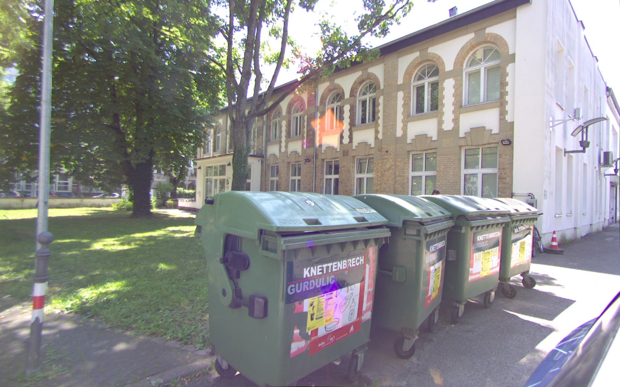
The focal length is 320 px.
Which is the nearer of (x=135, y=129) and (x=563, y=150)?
(x=563, y=150)

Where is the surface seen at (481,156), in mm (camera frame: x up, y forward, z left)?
(1119, 11219, -6158)

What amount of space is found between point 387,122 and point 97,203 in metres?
23.9

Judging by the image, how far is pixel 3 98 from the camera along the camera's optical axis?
13610 mm

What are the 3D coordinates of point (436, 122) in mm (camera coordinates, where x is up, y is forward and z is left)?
(2470, 12265, -4983)

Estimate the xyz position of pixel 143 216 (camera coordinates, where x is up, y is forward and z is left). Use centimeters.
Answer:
(-126, 1549, 787)

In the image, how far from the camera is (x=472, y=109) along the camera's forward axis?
11.2 metres

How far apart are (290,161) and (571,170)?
1311cm

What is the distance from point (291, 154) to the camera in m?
18.5

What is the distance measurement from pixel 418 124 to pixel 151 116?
1106 centimetres

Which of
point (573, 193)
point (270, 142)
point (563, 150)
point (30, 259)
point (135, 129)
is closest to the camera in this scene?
point (30, 259)

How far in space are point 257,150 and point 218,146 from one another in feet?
23.1

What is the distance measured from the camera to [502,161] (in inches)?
412

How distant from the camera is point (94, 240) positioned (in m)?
7.97

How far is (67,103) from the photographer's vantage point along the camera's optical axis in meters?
13.9

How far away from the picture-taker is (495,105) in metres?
10.7

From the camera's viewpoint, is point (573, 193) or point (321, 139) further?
point (321, 139)

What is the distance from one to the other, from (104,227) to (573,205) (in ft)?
57.2

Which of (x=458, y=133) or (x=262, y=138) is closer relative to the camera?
(x=458, y=133)

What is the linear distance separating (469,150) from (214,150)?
20.0 meters

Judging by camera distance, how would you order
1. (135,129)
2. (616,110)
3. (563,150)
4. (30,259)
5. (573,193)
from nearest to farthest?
(30,259)
(563,150)
(573,193)
(135,129)
(616,110)

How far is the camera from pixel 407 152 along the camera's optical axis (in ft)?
43.0

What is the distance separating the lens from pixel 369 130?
47.8 ft
